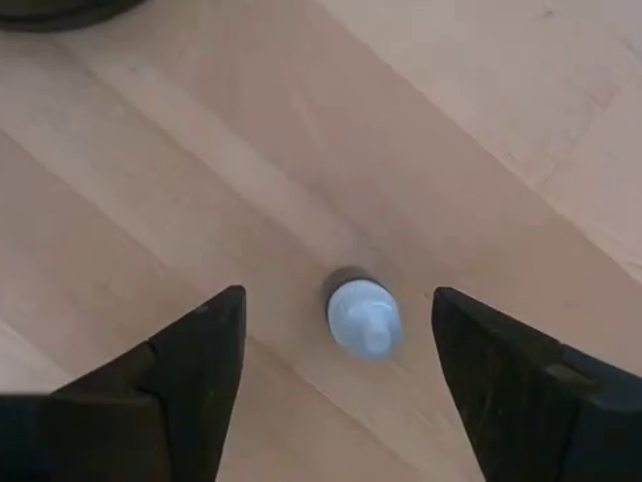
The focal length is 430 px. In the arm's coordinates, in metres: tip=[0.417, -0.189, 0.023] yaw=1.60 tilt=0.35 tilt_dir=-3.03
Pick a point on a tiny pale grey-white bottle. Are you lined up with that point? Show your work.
Tiny pale grey-white bottle: at (363, 312)
Going straight down, the gripper lands at: (346, 315)
Gap right in the picture ≈ 0.003 m
Gap up in the picture ≈ 0.002 m
Picture right, in the arm's axes = (cos(yaw), sin(yaw)) = (cos(1.60), sin(1.60)) = (-0.029, 1.000)
Picture up, in the arm's axes = (-sin(yaw), cos(yaw)) = (-1.000, -0.029)
Move = gap right · picture right + gap up · picture up = 0.003 · (-0.029, 1.000) + 0.002 · (-1.000, -0.029) = (-0.002, 0.003) m
Target = tip + move = (0.417, -0.189) + (-0.002, 0.003) = (0.415, -0.186) m
Length of the move = √((-0.002)² + 0.003²) = 0.004 m
Lined up (within 0.02 m)? 0.004 < 0.02, so yes
